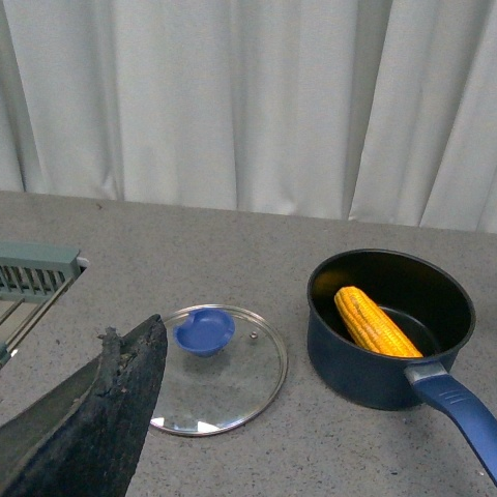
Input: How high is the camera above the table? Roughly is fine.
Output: 0.35 metres
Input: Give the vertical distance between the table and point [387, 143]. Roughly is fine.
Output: 0.15 metres
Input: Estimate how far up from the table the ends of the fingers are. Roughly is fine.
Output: 0.28 metres
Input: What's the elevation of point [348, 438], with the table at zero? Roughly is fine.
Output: 0.00 metres
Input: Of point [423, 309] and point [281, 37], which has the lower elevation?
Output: Point [423, 309]
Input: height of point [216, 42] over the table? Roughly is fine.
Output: 0.27 metres
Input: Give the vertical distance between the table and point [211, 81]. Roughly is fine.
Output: 0.22 metres
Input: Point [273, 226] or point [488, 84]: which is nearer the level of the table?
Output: Point [273, 226]
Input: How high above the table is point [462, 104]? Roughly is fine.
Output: 0.21 metres
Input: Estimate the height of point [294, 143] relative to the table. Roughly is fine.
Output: 0.13 metres
